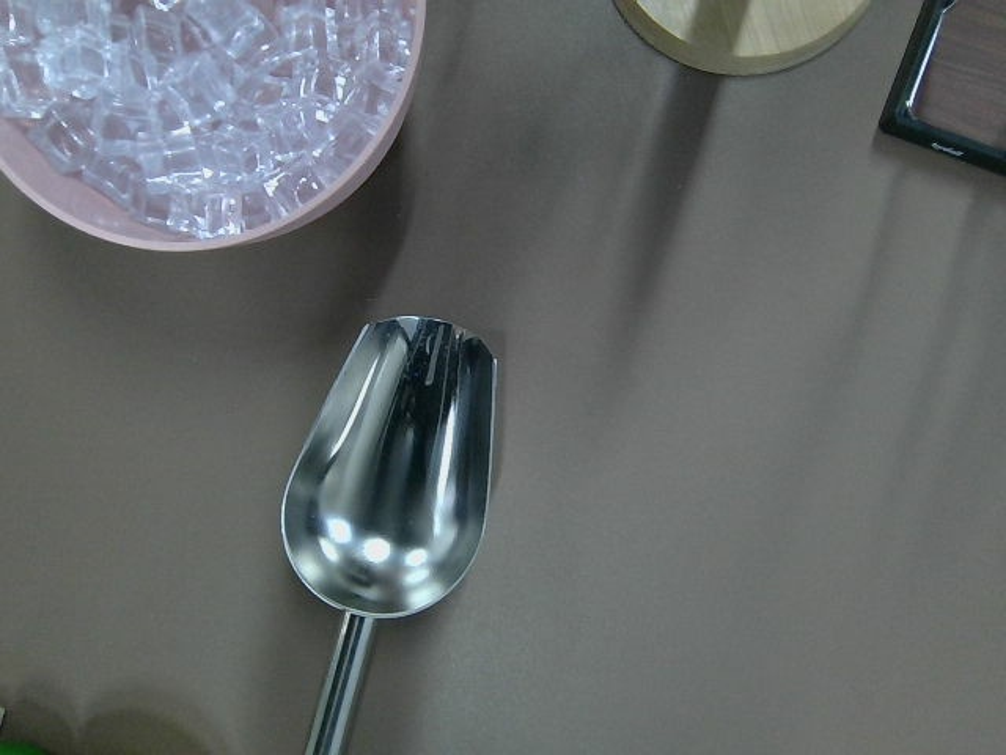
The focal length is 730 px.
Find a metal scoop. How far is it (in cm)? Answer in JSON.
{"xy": [385, 494], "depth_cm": 36.2}
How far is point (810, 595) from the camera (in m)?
0.384
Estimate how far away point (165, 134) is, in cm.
32.3
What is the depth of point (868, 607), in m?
0.383
